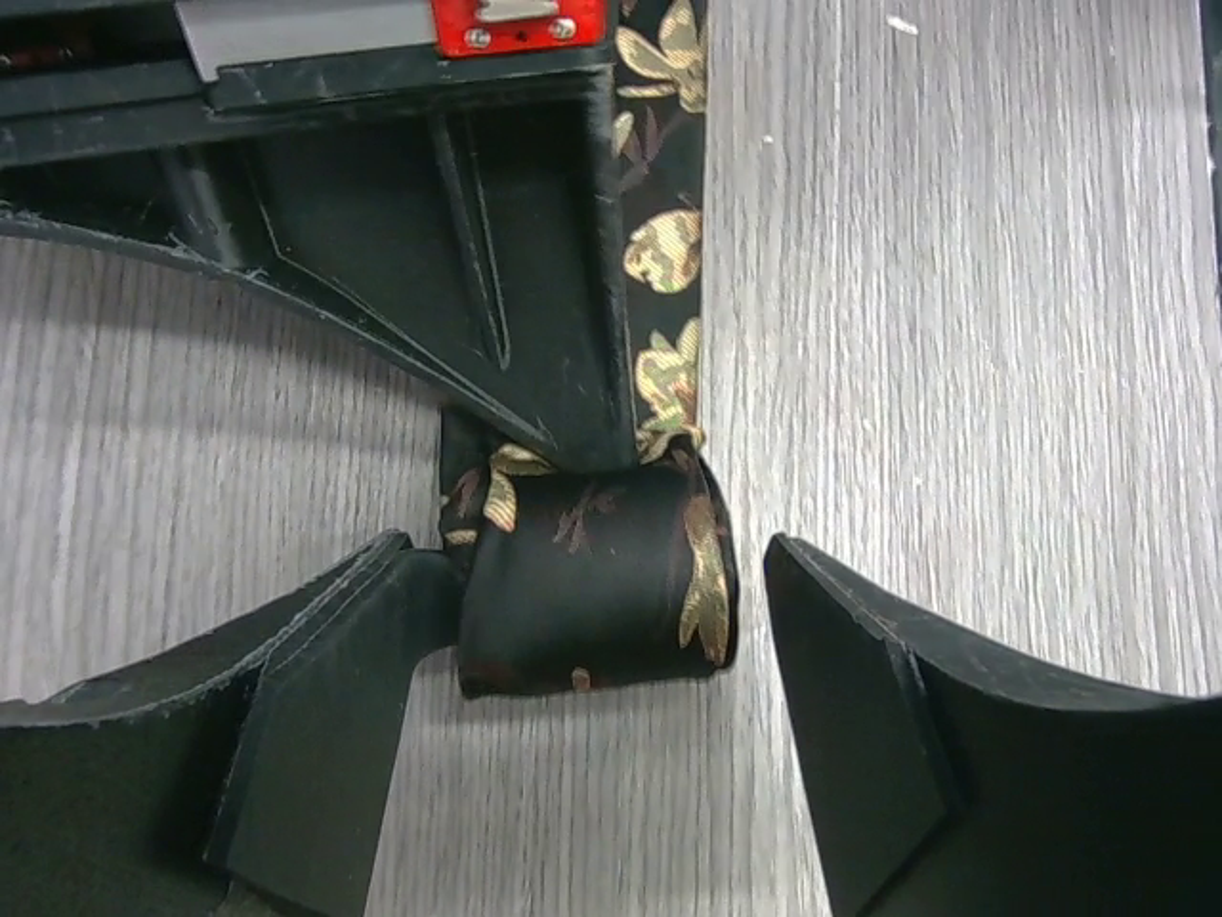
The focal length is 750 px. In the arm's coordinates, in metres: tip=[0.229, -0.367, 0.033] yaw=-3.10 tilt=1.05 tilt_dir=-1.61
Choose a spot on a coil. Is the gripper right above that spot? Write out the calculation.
Coil: pixel (583, 583)
Spot straight below the gripper: (596, 554)
Gap right in the picture: about -0.004 m
Gap up in the picture: about -0.006 m
Picture right, in the arm's axes = (cos(yaw), sin(yaw)) = (cos(-3.10), sin(-3.10)) = (-0.999, -0.042)
Picture up, in the arm's axes = (-sin(yaw), cos(yaw)) = (0.042, -0.999)
Move = gap right * picture right + gap up * picture up = -0.004 * (-0.999, -0.042) + (-0.006) * (0.042, -0.999) = (0.004, 0.006) m
Target = tip + move = (0.229, -0.367) + (0.004, 0.006) = (0.233, -0.361) m
Distance to move = sqrt(0.004^2 + 0.006^2) = 0.007 m
Lined up (within 0.02 m)? 0.007 < 0.02, so yes
